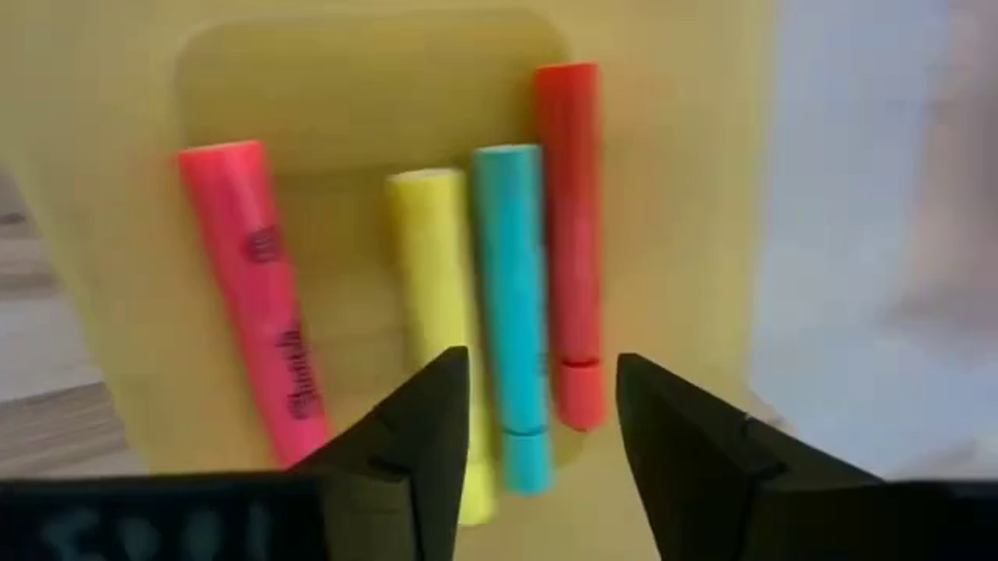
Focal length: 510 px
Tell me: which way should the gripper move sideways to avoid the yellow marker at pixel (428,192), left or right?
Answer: Right.
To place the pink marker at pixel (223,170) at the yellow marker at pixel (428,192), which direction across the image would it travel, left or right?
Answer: Right.
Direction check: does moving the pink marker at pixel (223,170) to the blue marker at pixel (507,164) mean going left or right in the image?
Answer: Right.
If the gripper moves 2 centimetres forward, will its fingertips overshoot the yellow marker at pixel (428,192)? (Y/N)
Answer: N.
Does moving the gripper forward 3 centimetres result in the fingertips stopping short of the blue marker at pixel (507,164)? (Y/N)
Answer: Y.
